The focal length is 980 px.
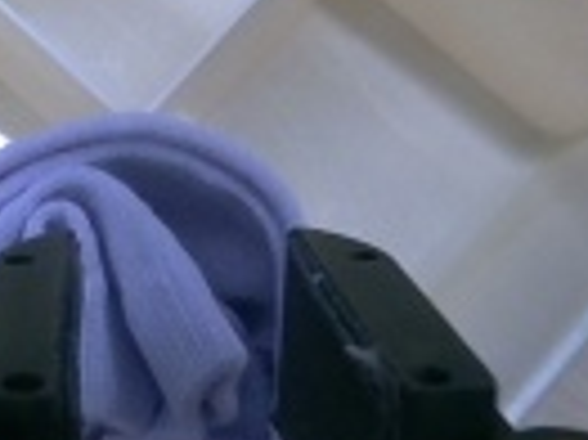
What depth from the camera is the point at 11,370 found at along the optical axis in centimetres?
7.2

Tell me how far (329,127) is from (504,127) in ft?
0.110

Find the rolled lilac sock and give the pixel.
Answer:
(123, 325)

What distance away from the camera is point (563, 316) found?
127 mm

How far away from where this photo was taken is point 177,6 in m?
0.196

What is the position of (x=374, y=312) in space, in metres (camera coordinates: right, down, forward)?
(0.006, 0.008, 0.086)

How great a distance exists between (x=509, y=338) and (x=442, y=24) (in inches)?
2.95

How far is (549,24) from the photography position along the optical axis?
173mm

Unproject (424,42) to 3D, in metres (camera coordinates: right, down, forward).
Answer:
(0.024, -0.035, 0.202)

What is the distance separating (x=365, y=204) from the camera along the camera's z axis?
0.195 meters

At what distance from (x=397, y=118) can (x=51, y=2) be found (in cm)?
7.2

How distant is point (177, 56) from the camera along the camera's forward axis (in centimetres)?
19.4

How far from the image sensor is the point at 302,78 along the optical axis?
7.79 inches

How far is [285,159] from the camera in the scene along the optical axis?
0.638 ft

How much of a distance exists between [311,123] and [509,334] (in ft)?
0.225
